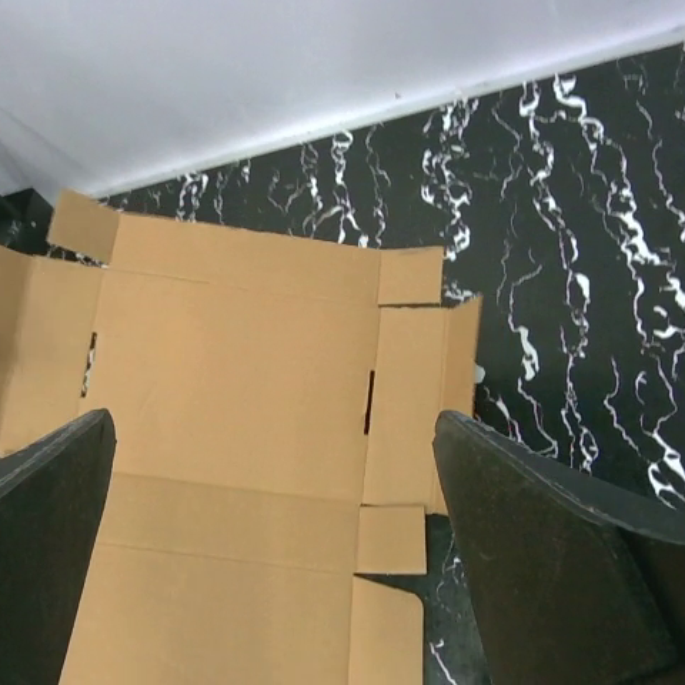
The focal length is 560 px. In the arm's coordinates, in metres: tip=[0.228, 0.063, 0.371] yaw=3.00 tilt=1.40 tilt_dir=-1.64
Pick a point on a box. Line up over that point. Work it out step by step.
Box: pixel (274, 374)
Where the gripper would land: (452, 582)
Gap right in the picture ≈ -0.121 m
Gap up in the picture ≈ 0.174 m
Picture right, in the arm's axes = (cos(yaw), sin(yaw)) = (cos(3.00), sin(3.00)) = (-0.990, 0.141)
Picture up, in the arm's axes = (-sin(yaw), cos(yaw)) = (-0.141, -0.990)
Move = gap right * picture right + gap up * picture up = -0.121 * (-0.990, 0.141) + 0.174 * (-0.141, -0.990) = (0.095, -0.189) m
New position = tip + move = (0.228, 0.063) + (0.095, -0.189) = (0.323, -0.126) m
Distance to move = sqrt(0.095^2 + (-0.189)^2) = 0.212 m
Lined up already (within 0.02 m)? 0.212 >= 0.02, so no
